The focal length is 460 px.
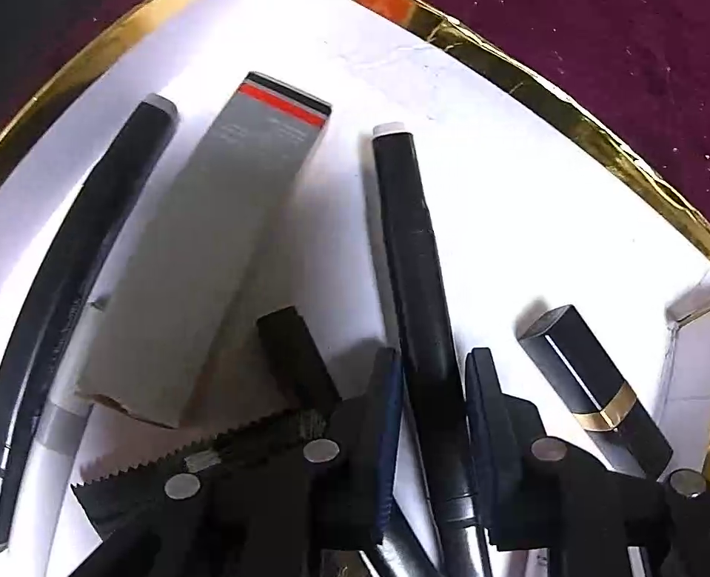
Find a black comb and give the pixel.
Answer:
(198, 456)

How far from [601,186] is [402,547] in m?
0.129

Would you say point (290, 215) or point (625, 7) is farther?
point (625, 7)

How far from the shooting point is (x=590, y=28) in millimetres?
202

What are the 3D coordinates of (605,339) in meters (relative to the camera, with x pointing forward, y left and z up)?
(0.148, -0.091, -0.021)

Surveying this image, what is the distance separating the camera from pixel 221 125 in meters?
0.109

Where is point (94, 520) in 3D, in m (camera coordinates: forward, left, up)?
(0.095, 0.071, -0.062)

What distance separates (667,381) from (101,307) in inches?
7.88

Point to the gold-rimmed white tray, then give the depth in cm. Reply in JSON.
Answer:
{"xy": [508, 77], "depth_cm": 12.6}

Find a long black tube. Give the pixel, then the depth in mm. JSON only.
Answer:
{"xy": [416, 255], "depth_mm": 126}

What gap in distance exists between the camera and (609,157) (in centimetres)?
12.9

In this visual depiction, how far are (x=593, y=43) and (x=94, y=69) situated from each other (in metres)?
0.239

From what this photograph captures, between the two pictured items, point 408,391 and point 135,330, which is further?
point 408,391

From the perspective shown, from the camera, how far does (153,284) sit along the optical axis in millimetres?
98

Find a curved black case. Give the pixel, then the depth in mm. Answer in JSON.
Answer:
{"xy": [72, 292], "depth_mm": 106}

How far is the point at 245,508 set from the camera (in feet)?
0.245

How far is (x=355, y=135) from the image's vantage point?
0.465 feet

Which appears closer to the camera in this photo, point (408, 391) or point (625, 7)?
point (408, 391)

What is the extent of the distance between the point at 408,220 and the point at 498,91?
5.2 centimetres

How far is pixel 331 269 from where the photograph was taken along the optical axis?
13.3cm

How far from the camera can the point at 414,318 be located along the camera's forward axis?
12.3cm
